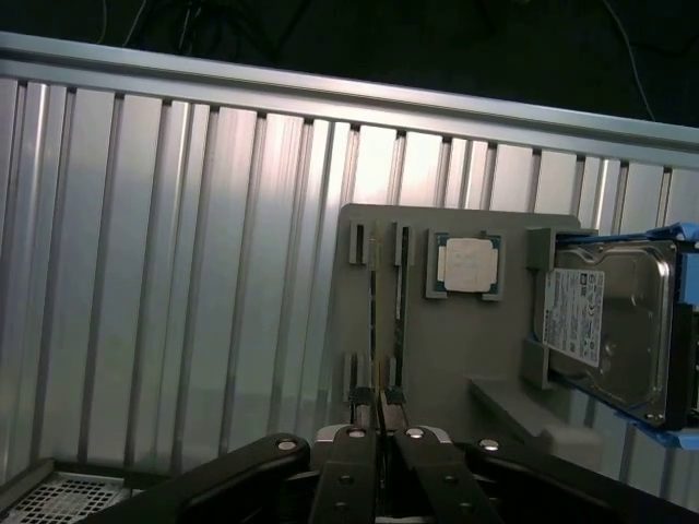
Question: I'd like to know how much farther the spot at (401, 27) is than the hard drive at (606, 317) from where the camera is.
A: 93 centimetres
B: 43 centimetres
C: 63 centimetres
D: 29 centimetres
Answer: A

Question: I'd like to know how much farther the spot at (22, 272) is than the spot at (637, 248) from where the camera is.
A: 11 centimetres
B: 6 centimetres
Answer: A

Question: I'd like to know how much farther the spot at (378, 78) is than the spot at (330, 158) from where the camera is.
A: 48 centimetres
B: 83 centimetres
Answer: B

